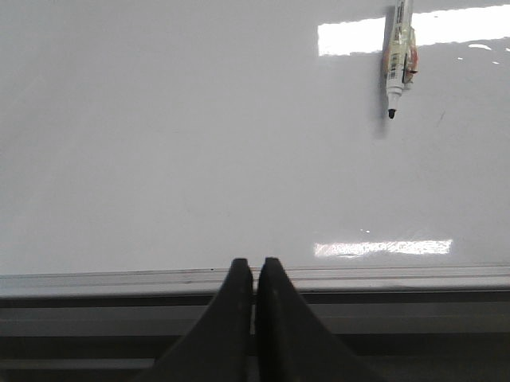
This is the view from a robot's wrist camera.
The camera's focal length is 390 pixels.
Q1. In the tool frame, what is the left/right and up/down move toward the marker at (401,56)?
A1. right: 129 millimeters / up: 49 millimeters

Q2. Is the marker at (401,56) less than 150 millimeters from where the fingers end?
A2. nope

